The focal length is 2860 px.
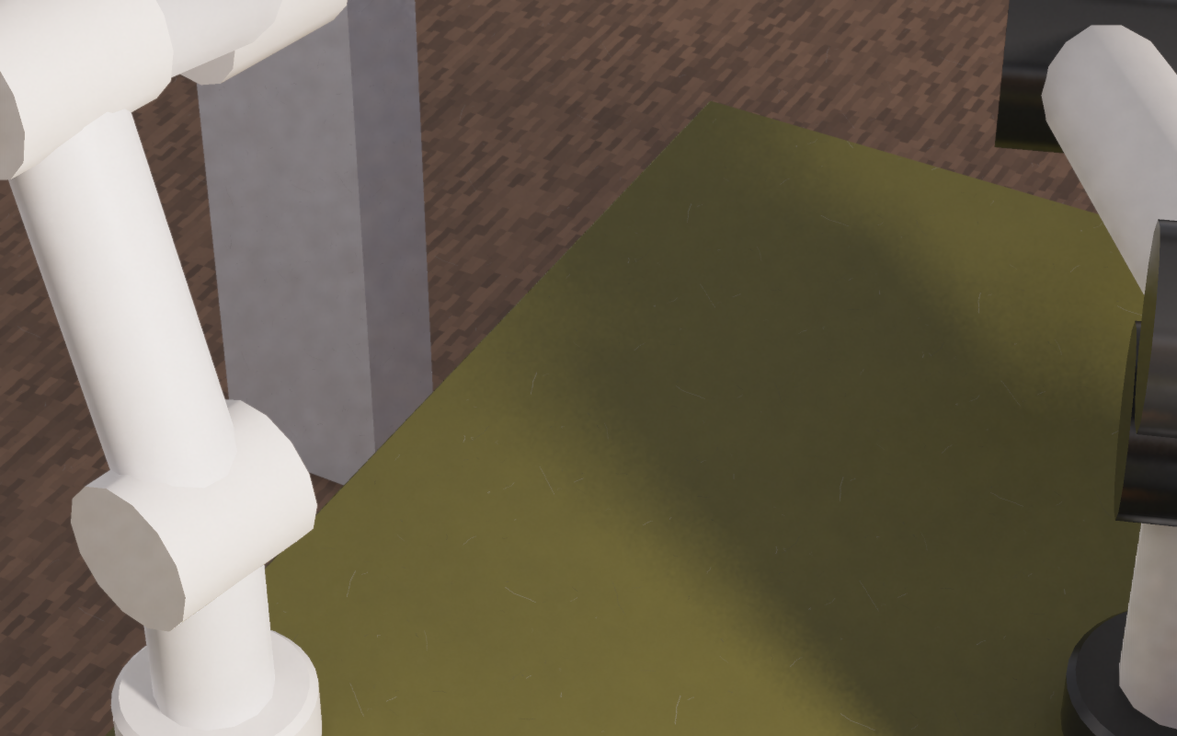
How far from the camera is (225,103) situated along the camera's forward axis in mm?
2473

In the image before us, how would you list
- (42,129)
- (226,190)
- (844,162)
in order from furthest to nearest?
(226,190)
(844,162)
(42,129)

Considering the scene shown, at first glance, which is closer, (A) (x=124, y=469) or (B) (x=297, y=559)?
(A) (x=124, y=469)

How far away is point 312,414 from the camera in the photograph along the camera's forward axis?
2645 mm

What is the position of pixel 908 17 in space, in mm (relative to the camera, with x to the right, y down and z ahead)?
(373, -408, 3344)

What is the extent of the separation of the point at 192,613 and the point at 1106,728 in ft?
1.397

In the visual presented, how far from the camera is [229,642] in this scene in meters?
1.304

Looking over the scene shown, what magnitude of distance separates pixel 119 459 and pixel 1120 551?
535 mm

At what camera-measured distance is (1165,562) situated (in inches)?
50.51

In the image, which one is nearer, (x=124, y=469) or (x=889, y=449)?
(x=124, y=469)

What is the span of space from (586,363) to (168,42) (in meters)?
0.468

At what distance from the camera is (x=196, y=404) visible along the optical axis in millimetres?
1244

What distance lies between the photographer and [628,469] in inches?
60.43

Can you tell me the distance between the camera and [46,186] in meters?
1.188

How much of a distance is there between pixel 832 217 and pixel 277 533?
55.0 centimetres

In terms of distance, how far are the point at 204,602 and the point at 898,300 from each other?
54.2 cm

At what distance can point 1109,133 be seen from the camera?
135.2 centimetres

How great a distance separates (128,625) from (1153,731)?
1379mm

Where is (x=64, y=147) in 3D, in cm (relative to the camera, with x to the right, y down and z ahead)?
(-21.6, -9.1, 118.0)

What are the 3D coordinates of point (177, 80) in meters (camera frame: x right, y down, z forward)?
(-0.466, -0.325, 3.241)

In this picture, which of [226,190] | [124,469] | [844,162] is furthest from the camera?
[226,190]

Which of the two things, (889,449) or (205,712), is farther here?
(889,449)

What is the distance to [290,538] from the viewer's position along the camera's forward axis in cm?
129.3
